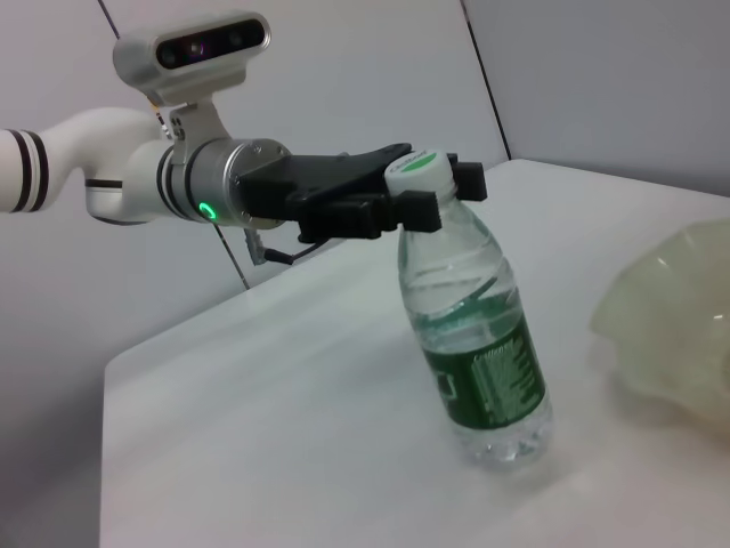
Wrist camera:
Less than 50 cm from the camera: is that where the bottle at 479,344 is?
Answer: yep
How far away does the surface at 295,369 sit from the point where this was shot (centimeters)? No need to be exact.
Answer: roughly 64 cm
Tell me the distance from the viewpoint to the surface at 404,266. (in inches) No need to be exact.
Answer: roughly 15 in
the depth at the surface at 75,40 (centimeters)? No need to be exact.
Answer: roughly 73 cm
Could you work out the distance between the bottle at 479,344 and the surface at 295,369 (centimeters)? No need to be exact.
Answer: roughly 31 cm
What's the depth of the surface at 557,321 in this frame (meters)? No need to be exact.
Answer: roughly 0.55 m
